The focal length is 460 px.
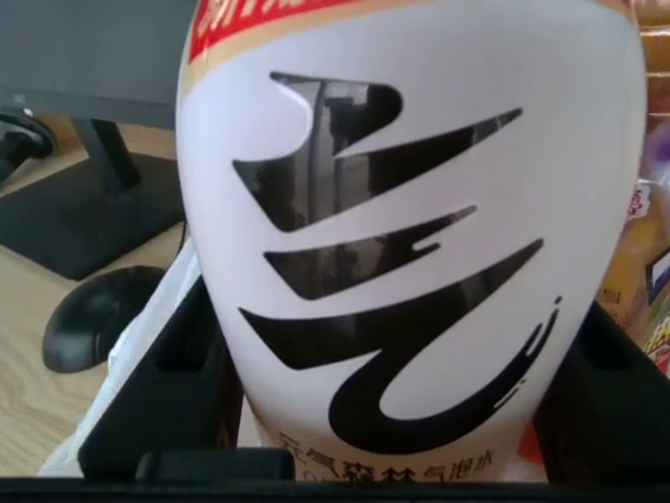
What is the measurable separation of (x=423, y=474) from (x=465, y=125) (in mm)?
60

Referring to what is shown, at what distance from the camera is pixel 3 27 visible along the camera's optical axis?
14.72 inches

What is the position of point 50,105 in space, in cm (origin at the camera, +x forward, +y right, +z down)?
(36.5, -22.5, -11.6)

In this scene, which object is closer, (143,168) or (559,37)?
(559,37)

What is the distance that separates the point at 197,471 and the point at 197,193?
0.125ft

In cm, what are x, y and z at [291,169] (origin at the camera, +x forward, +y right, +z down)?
(5.7, -0.5, -1.0)

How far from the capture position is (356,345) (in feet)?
0.214

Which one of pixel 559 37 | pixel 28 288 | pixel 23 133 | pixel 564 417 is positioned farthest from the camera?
pixel 23 133

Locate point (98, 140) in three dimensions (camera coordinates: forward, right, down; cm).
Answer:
(43.0, -22.0, -10.4)

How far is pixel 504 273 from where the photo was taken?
0.061 m

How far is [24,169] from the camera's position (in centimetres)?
57.9

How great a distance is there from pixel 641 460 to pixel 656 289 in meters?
0.085

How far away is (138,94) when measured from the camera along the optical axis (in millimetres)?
300

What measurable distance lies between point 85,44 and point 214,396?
330 mm

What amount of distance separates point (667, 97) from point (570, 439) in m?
0.079

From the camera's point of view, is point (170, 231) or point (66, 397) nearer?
point (66, 397)

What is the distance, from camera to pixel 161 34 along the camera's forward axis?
273 mm

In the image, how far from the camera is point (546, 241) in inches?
2.38

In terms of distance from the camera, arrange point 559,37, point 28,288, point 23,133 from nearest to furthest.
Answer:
point 559,37 < point 28,288 < point 23,133

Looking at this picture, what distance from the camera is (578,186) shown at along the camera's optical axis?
0.191 feet

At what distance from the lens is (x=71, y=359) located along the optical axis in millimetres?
272

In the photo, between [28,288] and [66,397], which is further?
[28,288]

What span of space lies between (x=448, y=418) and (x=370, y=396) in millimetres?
13
